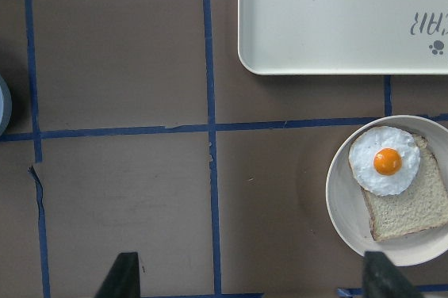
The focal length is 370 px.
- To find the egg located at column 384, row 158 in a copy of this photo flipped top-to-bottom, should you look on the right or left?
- right
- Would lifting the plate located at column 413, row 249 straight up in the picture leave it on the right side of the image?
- yes
